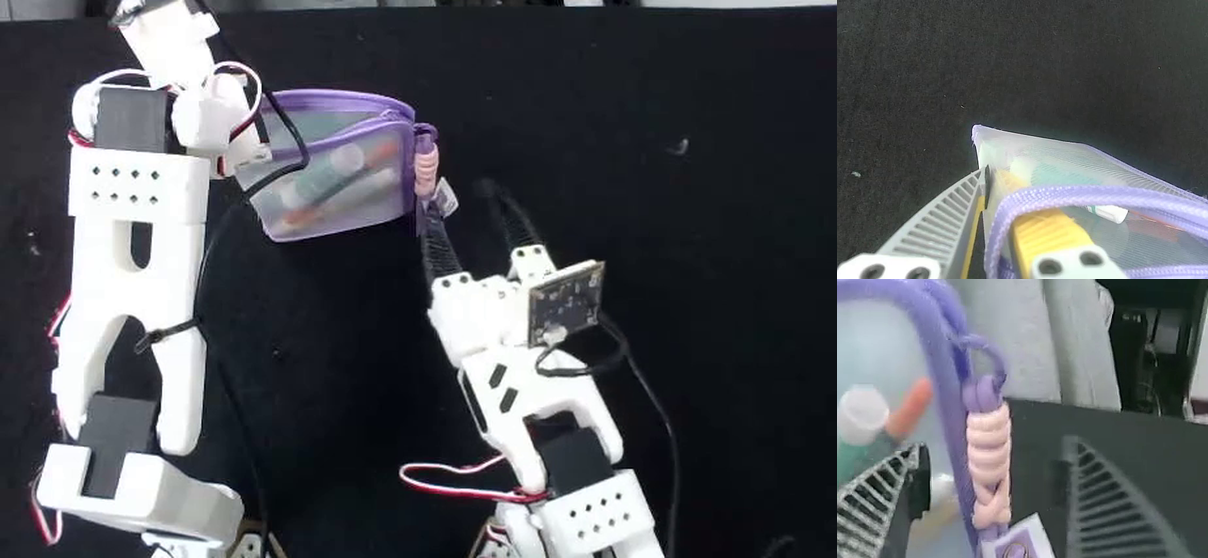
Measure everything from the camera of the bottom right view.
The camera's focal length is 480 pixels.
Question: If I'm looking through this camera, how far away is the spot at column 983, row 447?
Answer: about 0.180 metres

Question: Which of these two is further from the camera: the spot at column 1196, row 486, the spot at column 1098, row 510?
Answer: the spot at column 1196, row 486

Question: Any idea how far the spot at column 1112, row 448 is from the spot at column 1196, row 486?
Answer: about 0.068 metres

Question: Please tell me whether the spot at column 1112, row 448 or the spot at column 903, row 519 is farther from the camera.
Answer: the spot at column 1112, row 448

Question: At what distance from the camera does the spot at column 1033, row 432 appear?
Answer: about 0.430 metres

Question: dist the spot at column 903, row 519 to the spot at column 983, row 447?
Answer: about 0.069 metres

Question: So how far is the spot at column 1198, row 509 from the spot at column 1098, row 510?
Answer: about 0.270 metres

